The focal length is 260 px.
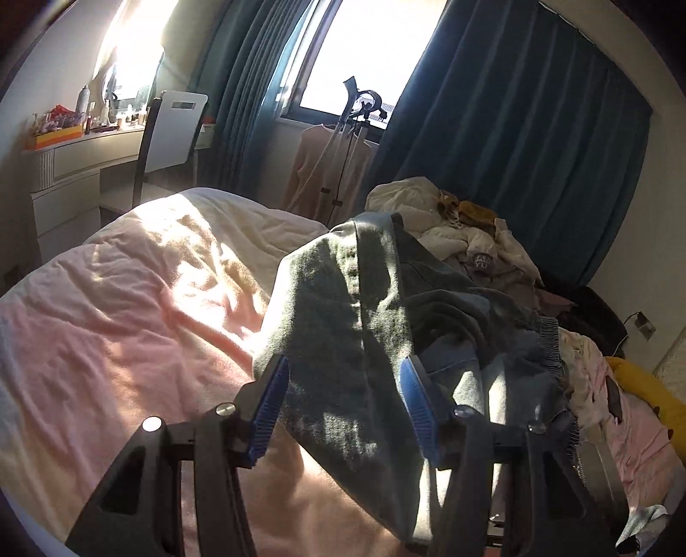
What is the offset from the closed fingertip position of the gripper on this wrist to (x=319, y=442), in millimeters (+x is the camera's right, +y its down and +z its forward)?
(-16, 69, 30)

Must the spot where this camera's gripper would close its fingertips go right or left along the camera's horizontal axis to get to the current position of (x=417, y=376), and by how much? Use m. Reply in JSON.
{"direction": "right", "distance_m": 0.030}

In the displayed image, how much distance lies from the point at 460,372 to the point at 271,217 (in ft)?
1.372

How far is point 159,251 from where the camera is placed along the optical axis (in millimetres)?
303

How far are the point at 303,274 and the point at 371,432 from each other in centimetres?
15.5

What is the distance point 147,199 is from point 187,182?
486 mm

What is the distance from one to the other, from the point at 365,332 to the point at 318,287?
0.203 feet

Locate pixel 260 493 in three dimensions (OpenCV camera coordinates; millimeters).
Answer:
(-62, 153, 149)

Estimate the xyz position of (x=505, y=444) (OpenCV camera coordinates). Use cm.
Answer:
(5.1, 4.8, 6.1)

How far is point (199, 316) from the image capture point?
256 millimetres

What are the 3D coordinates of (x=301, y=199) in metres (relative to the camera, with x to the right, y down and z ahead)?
(-0.221, -0.496, 1.338)

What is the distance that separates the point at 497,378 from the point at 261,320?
28.2 centimetres

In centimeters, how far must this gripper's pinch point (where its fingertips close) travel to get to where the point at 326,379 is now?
7.6

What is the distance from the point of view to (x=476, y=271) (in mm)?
911

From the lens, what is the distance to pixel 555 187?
41.80 inches

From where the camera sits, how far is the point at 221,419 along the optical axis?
0.071 m

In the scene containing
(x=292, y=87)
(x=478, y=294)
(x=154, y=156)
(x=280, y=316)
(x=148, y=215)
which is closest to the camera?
(x=280, y=316)

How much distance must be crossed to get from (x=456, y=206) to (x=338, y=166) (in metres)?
0.587

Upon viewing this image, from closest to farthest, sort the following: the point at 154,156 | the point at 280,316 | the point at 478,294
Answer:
the point at 280,316 → the point at 478,294 → the point at 154,156

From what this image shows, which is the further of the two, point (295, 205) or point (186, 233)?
point (295, 205)

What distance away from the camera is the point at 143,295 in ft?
0.801

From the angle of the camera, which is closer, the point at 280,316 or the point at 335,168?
the point at 280,316

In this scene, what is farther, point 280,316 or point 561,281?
point 561,281

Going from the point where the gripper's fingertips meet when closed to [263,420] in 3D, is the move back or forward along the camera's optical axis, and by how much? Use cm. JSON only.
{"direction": "back", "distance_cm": 5.1}

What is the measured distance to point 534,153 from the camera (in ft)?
3.353

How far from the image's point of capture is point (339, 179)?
3.709 feet

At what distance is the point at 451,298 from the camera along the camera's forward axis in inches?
12.42
